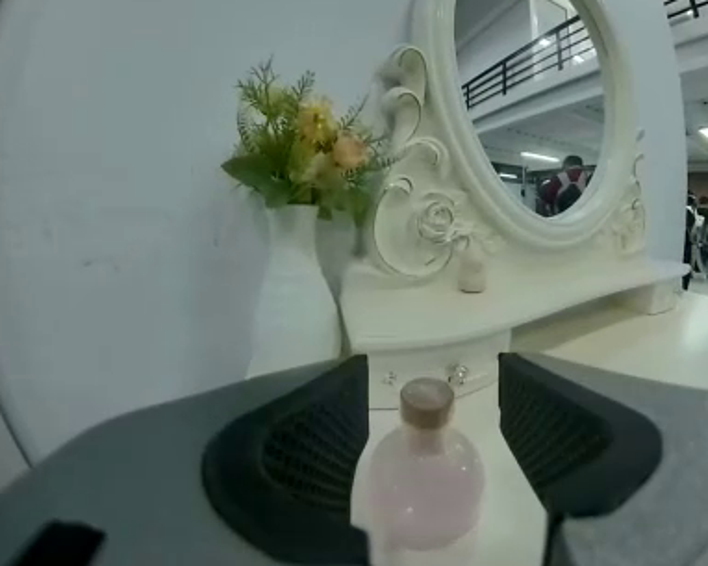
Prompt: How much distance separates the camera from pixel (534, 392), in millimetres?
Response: Close to 65 mm.

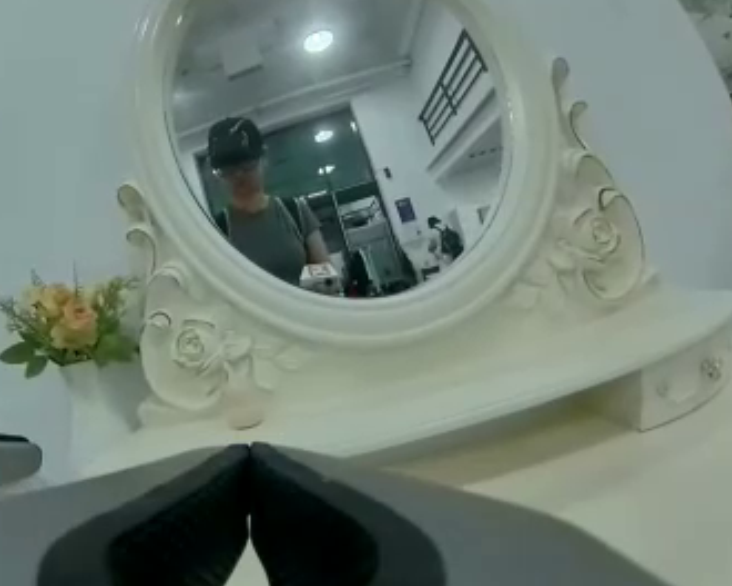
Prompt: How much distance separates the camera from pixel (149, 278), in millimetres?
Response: Close to 343 mm.

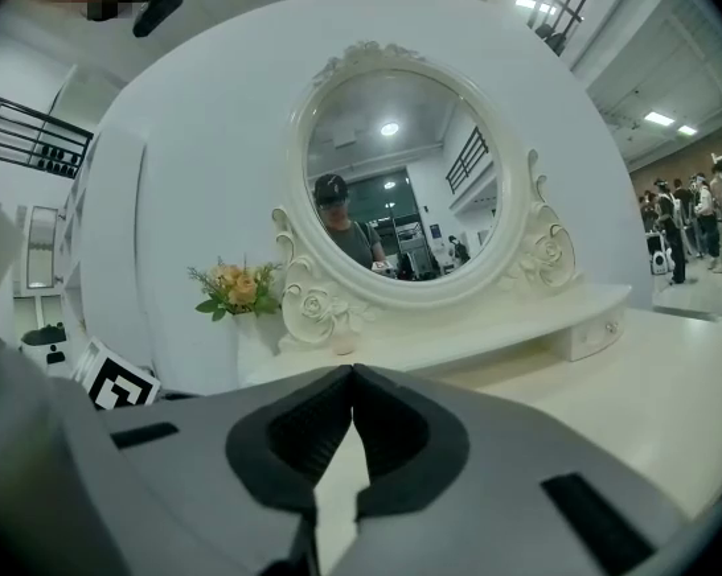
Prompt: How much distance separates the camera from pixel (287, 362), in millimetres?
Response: Close to 374 mm.

